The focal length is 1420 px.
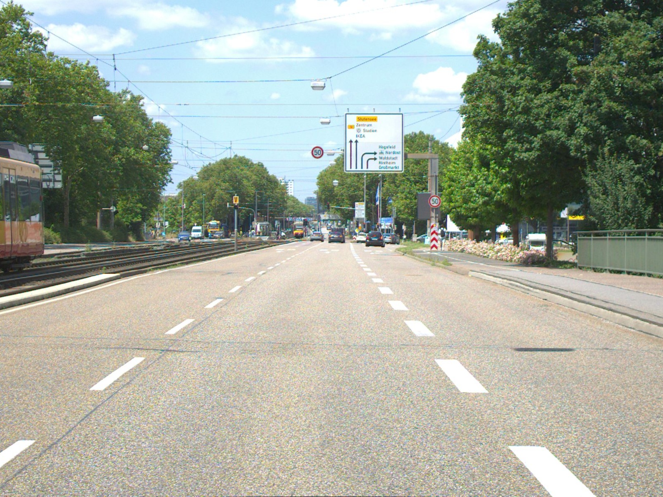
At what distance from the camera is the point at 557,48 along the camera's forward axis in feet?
158

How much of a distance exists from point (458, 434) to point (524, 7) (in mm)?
39353

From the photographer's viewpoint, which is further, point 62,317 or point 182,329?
point 62,317

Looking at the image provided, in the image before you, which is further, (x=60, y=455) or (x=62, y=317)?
(x=62, y=317)

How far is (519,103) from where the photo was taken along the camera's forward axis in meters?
45.5

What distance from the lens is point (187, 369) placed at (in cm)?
1480

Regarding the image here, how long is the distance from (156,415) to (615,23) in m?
35.7

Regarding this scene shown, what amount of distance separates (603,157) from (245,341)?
28.0m

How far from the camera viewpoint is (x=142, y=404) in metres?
12.0

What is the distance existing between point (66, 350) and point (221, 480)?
328 inches

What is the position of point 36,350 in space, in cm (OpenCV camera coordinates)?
(-339, 116, 1629)

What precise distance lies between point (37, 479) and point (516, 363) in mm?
8047

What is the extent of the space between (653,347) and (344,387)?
588 centimetres

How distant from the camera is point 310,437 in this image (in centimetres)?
1015

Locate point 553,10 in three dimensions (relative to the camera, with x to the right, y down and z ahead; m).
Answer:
(7.07, -7.52, 45.29)

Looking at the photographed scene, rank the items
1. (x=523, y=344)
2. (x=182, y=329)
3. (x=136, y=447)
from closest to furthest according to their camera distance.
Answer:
1. (x=136, y=447)
2. (x=523, y=344)
3. (x=182, y=329)

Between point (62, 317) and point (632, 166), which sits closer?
point (62, 317)

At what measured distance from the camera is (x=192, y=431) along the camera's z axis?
34.2 feet

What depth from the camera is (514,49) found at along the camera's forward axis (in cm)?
5193

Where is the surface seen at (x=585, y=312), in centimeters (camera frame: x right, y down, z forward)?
(436, 109, 2439)

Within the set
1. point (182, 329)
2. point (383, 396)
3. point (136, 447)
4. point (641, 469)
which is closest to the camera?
point (641, 469)

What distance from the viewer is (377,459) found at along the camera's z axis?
30.4 ft

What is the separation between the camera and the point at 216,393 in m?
12.7
